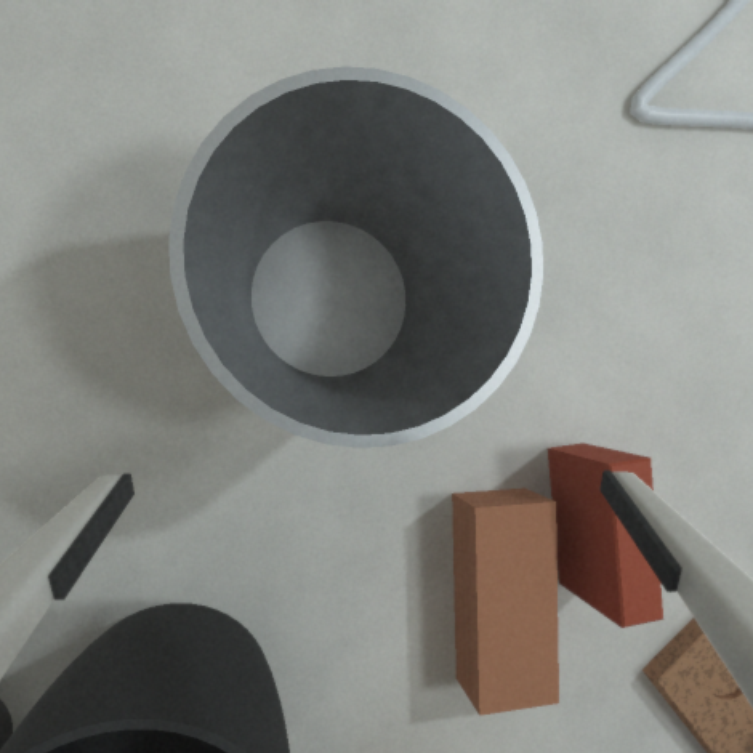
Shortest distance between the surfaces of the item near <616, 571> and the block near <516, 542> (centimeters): 1.1 centimetres
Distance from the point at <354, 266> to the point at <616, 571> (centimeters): 13.6 centimetres
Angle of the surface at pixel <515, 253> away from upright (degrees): 10°
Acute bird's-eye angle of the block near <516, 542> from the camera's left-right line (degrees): 89°
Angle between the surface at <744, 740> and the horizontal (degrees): 0°
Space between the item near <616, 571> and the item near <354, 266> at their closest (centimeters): 6.4 centimetres
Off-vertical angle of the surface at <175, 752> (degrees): 90°
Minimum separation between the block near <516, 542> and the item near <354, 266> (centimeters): 5.1 centimetres
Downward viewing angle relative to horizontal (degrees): 79°
